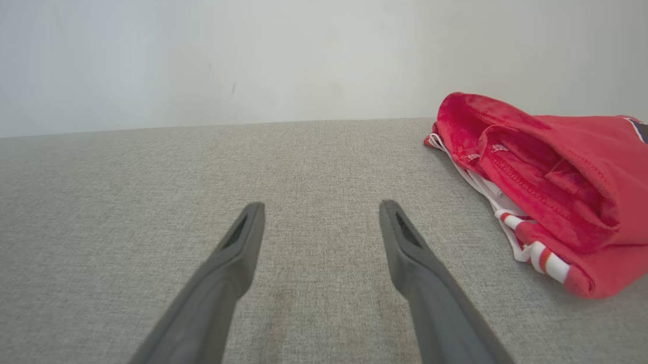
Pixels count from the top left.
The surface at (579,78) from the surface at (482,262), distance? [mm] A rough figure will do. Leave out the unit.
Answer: 542
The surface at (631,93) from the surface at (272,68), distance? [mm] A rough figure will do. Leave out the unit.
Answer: 653
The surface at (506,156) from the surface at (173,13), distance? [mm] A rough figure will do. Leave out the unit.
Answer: 513
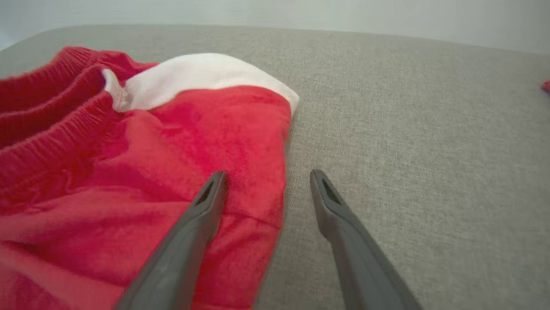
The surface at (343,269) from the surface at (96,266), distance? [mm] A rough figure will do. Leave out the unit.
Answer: 108
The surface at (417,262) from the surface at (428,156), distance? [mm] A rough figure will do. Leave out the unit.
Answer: 66
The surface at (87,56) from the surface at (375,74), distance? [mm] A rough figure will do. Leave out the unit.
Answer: 225
